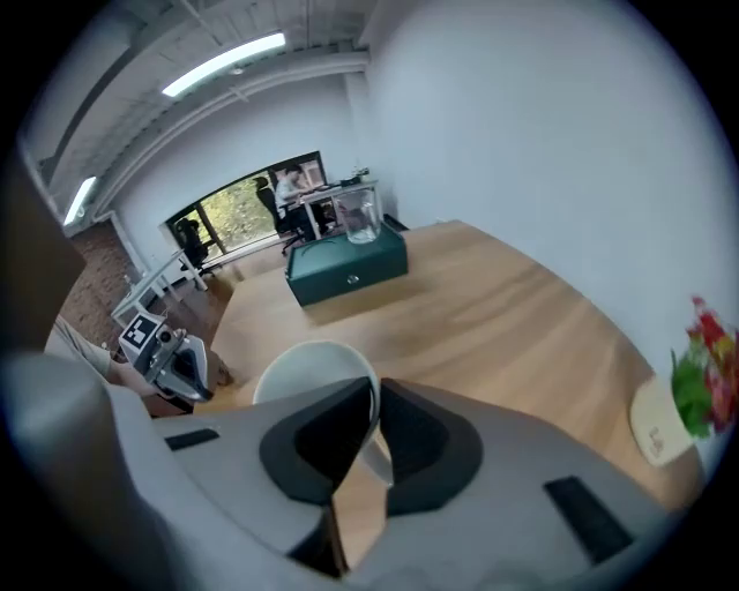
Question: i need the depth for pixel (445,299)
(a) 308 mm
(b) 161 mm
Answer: (a) 308 mm

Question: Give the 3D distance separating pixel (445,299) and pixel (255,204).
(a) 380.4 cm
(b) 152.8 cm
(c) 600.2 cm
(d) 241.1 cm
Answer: (a) 380.4 cm

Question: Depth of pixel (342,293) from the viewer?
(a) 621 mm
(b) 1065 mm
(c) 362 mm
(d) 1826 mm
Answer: (c) 362 mm

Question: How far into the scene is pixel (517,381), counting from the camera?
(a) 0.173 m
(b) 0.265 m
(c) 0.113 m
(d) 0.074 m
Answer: (a) 0.173 m

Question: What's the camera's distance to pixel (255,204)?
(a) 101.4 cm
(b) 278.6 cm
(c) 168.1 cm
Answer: (b) 278.6 cm

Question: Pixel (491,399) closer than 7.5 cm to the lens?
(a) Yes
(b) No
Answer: (b) No

